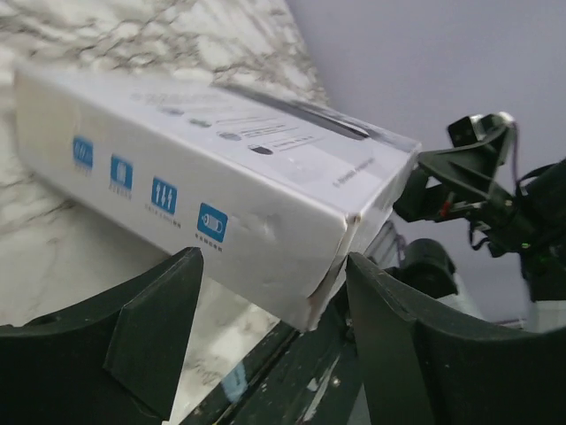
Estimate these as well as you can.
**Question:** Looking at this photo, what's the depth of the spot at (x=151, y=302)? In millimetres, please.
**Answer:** I'd estimate 96 millimetres.

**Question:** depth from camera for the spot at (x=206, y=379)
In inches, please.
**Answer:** Roughly 10.8 inches from the viewpoint.

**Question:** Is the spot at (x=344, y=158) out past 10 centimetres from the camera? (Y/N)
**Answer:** Y.

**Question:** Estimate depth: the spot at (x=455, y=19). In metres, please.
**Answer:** I'd estimate 0.676 metres.

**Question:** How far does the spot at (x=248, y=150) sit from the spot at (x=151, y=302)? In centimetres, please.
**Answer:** Best guess: 9.6 centimetres.

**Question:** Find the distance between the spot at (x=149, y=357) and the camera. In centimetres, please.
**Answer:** Maybe 9.4 centimetres.

